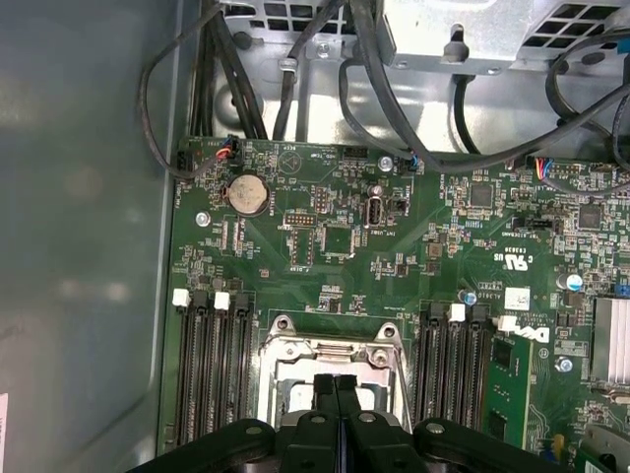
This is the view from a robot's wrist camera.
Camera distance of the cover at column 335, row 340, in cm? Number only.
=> 20.1
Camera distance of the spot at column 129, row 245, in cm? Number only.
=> 17.0
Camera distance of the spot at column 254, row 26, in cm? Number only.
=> 21.1
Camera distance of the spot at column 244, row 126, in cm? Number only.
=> 21.7
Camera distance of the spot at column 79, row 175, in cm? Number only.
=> 13.2
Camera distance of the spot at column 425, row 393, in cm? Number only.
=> 20.2
